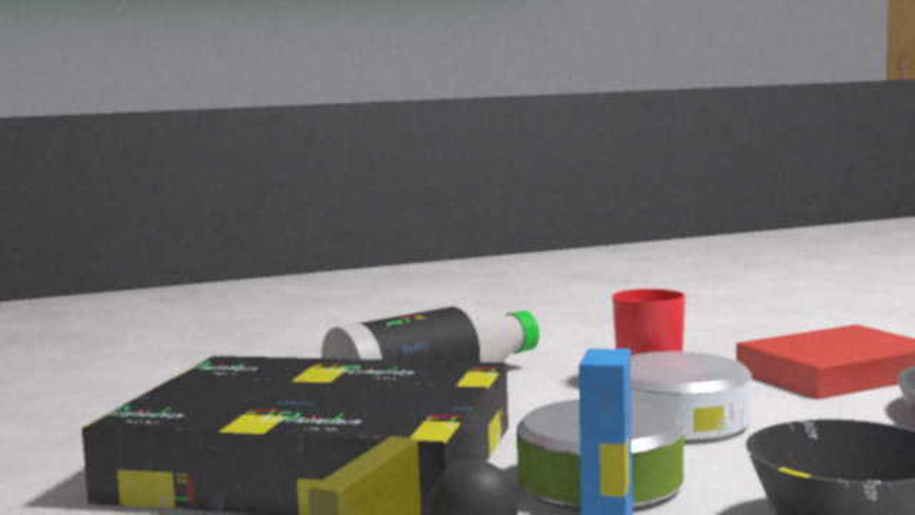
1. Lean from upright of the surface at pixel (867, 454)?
around 22 degrees
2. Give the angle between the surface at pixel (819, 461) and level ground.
around 67 degrees
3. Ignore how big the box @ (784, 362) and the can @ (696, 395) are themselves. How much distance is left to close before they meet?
around 2.4 inches
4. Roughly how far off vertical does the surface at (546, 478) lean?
around 0 degrees
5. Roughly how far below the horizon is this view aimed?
around 9 degrees
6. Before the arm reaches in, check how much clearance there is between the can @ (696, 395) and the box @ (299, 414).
around 2.3 inches
